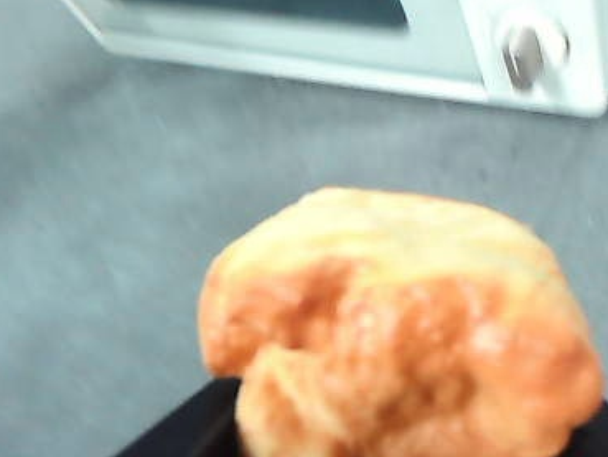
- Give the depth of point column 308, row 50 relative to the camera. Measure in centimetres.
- about 44.5 cm
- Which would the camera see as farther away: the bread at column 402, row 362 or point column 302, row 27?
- point column 302, row 27
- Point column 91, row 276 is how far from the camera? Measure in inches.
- about 18.9 in
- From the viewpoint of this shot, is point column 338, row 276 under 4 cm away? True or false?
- false
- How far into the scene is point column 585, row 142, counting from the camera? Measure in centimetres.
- about 38.8 cm
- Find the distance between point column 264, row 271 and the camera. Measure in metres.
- about 0.091 m
